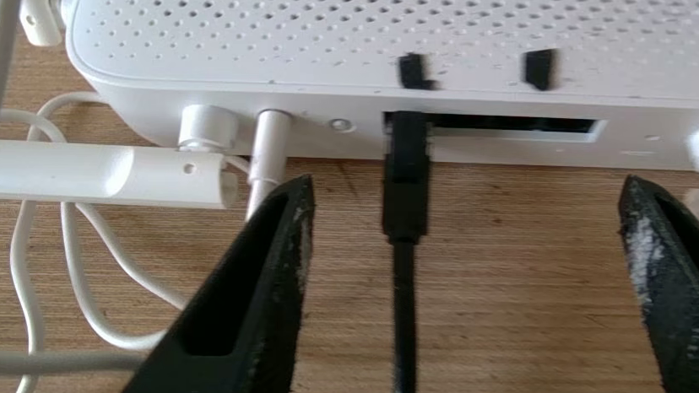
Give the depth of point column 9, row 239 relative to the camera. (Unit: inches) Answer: Estimated at 6.7 in.
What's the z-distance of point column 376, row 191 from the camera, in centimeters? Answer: That's 16.5 cm.
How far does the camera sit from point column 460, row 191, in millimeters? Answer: About 161 mm from the camera.
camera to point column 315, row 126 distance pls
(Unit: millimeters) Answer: That's 153 mm.
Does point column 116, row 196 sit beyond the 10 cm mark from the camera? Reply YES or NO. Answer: YES
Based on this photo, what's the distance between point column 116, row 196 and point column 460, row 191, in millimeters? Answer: Straight line: 92 mm.
